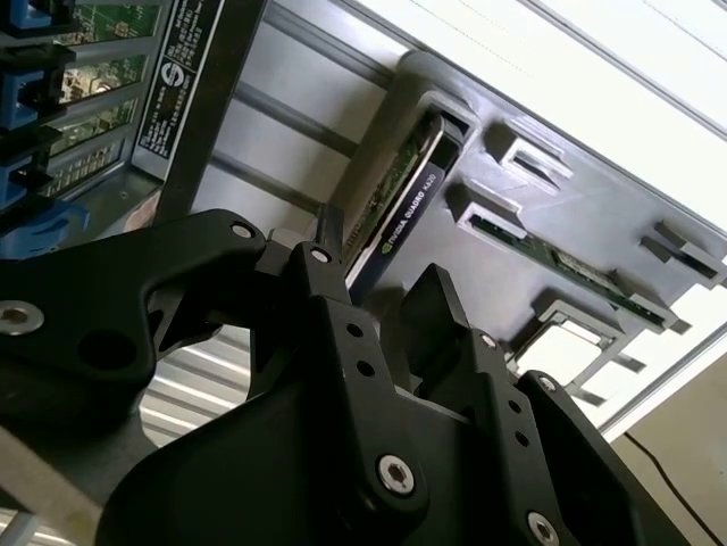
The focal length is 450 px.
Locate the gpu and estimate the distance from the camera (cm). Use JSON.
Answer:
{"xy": [403, 193], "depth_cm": 16.8}

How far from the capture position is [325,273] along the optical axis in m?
0.11

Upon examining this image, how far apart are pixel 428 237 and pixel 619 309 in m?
0.13

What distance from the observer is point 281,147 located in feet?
0.78

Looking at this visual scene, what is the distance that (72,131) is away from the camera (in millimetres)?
158

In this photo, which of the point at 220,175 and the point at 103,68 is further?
the point at 220,175

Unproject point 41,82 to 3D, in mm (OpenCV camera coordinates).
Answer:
(-68, -40, 94)

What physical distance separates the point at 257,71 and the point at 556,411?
7.83 inches

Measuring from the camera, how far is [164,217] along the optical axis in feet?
0.79

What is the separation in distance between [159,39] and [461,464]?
20.5 centimetres

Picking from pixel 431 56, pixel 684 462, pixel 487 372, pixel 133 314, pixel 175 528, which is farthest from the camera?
pixel 684 462

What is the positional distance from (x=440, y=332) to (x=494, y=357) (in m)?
0.02

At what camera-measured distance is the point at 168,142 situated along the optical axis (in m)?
0.22

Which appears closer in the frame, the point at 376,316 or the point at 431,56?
the point at 431,56

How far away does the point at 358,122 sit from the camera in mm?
230

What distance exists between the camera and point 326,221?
136 millimetres

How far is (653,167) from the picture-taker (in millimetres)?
238

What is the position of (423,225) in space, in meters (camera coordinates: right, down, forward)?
(0.034, -0.026, 0.253)
